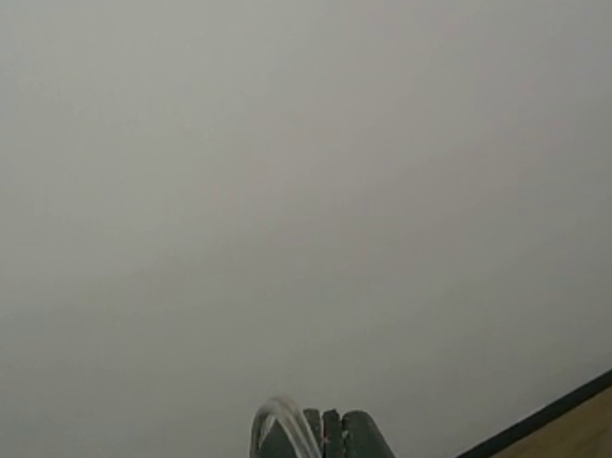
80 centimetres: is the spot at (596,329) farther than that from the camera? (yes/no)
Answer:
Yes
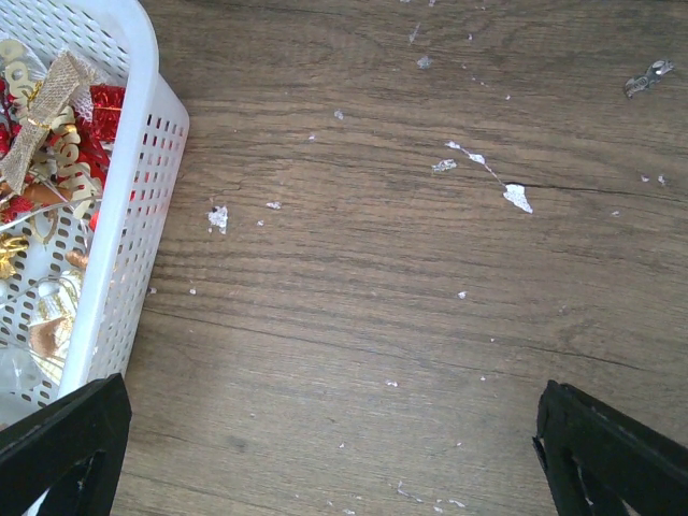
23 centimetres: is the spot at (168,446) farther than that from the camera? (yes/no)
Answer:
Yes
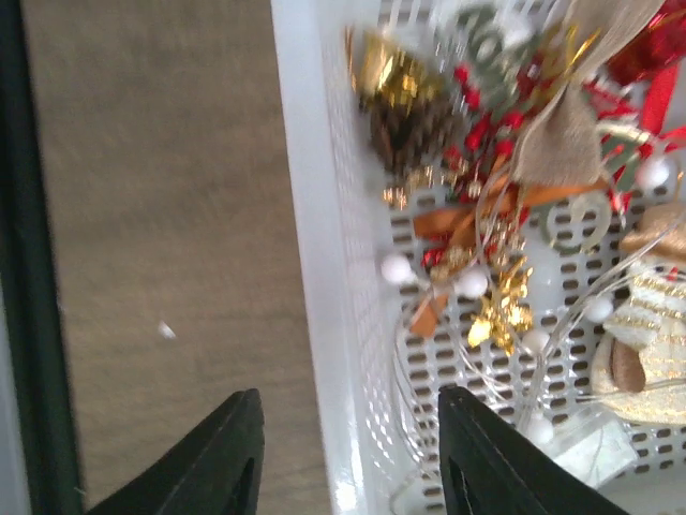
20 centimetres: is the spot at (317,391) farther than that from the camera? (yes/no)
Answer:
No
